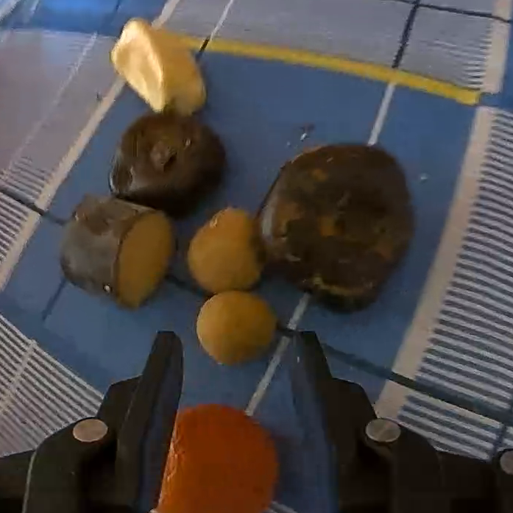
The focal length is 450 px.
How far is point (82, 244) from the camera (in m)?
0.145
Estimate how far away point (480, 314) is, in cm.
12.5
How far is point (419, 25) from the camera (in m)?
0.174
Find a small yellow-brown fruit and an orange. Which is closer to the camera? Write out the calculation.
Small yellow-brown fruit: at (238, 325), depth ≈ 13.3 cm
Orange: at (221, 458), depth ≈ 10.6 cm
Compare the depths: 10.6 < 13.3
Closer: orange
